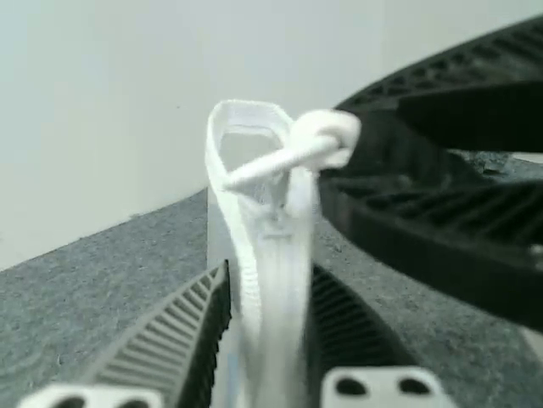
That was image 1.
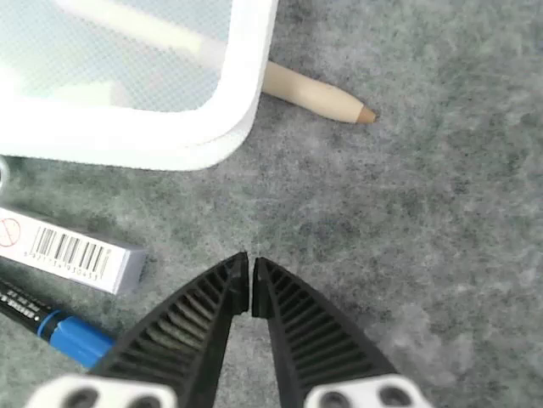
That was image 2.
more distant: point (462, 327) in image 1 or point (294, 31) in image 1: Point (294, 31) in image 1.
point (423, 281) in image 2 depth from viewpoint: 13.0cm.
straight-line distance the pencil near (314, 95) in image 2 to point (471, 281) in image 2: 8.2cm.
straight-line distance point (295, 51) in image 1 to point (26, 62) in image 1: 29.4cm.
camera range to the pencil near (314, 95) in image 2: 13.4cm.
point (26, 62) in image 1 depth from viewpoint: 33.6cm.
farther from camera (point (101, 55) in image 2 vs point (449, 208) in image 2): Point (101, 55) in image 2.
